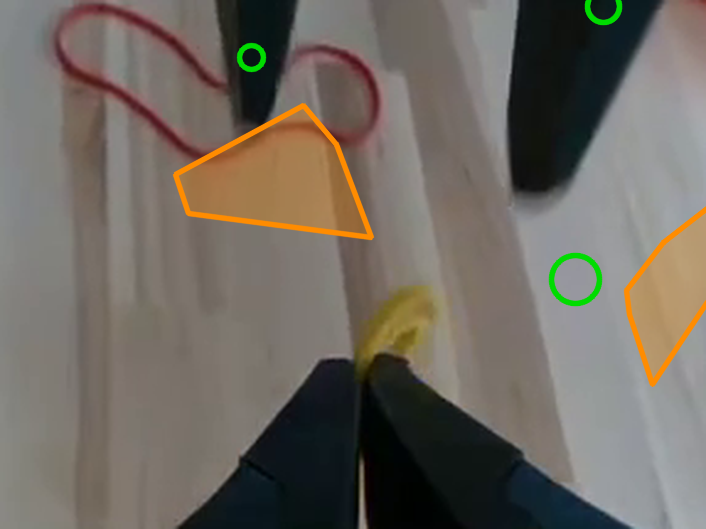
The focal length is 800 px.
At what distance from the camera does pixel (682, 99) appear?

0.440 meters

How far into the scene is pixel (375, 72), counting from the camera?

0.350 meters

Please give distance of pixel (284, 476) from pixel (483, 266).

0.272 meters

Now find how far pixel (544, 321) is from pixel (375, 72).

0.129 meters

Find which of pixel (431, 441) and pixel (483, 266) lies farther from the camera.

pixel (483, 266)

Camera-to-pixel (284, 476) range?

0.070 meters

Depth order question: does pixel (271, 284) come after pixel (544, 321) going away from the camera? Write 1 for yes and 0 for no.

0

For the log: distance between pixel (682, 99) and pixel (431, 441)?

0.413 meters

